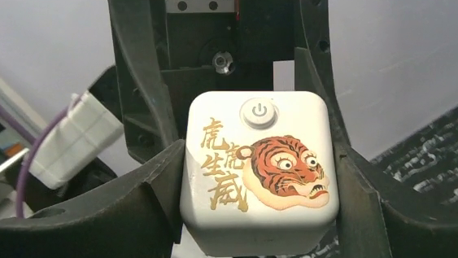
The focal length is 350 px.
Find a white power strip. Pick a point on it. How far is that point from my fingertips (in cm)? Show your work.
Where the fingertips would meet: pixel (261, 150), depth ~ 14.9 cm
White power strip: pixel (89, 129), depth ~ 38.1 cm
Forward = object depth - fingertip depth = 38.1 - 14.9 = 23.2 cm
Right of the fingertips ~ -20.0 cm
Down from the fingertips ~ 0.6 cm
Total distance = sqrt(forward**2 + right**2 + down**2) = sqrt(23.2**2 + (-20.0)**2 + 0.6**2) = 30.6 cm
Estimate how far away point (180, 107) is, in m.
0.233
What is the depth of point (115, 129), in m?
0.370
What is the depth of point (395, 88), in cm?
79.7
